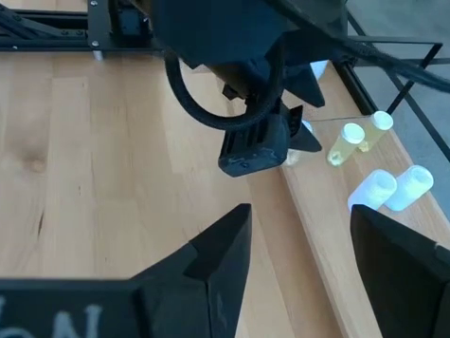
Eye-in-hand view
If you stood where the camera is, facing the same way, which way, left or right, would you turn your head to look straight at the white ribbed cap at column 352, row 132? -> right
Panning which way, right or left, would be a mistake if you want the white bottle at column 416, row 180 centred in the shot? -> left
